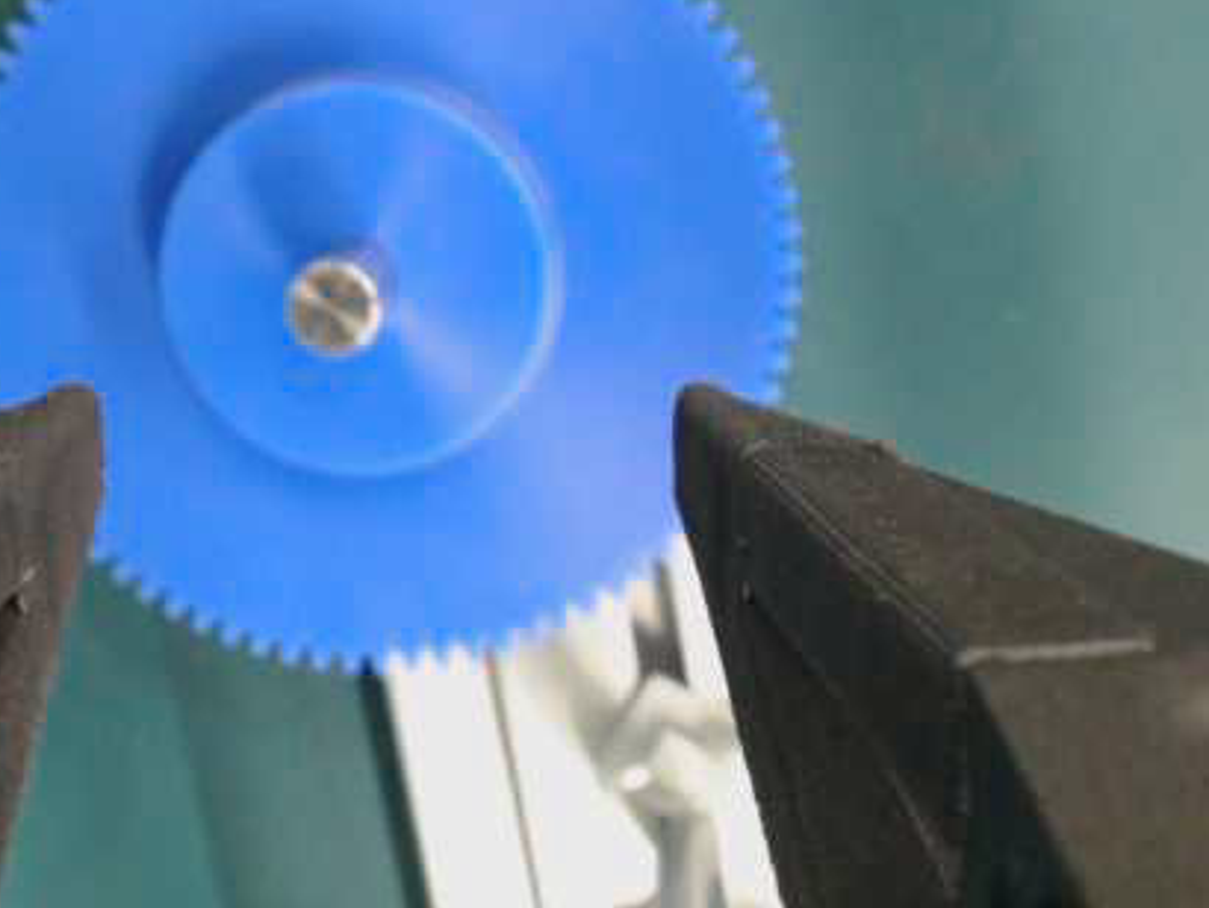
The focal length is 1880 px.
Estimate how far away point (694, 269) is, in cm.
26.8
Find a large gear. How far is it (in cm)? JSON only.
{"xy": [375, 252], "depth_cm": 25.9}
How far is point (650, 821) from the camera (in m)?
0.308
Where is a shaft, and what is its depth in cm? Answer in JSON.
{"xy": [334, 308], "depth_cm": 24.7}
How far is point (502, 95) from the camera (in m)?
0.265
